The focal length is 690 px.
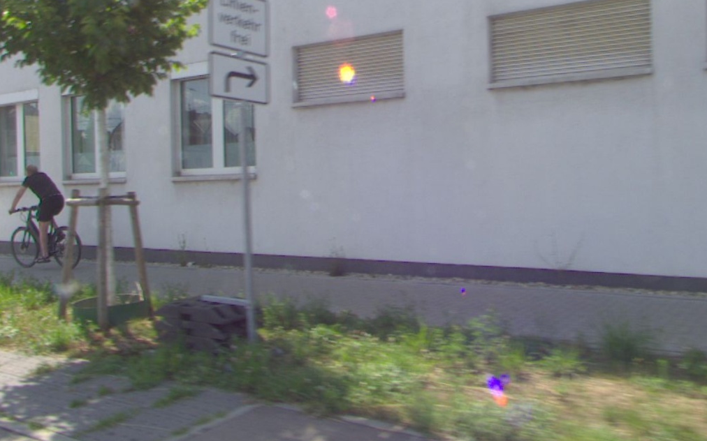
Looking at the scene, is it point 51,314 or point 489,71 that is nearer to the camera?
point 51,314

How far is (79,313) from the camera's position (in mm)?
6705

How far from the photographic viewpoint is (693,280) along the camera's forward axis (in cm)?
710

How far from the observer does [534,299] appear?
7.33m

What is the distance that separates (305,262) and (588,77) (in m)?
4.89

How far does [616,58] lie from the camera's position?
759 cm

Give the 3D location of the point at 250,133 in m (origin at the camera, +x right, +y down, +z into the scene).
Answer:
(-1.69, -1.40, 11.52)

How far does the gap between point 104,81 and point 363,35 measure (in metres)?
4.05

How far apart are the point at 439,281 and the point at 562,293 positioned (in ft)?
5.67

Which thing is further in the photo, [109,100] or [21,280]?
[21,280]

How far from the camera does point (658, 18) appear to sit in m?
7.17

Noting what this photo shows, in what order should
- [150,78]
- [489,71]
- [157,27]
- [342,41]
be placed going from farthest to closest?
[342,41]
[489,71]
[150,78]
[157,27]

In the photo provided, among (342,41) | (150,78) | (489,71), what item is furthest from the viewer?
(342,41)

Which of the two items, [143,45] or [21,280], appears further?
[21,280]

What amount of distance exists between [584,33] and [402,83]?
2575 mm

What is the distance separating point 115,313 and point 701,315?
17.9ft

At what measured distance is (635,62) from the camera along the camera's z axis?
7.46m

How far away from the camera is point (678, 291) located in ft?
23.6

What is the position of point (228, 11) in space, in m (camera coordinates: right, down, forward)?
(-0.90, -1.45, 4.99)

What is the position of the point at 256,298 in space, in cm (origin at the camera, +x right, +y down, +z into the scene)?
(-104, 82, 770)

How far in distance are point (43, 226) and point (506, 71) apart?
838cm

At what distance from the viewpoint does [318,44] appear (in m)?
10.0

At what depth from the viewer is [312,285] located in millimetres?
9156
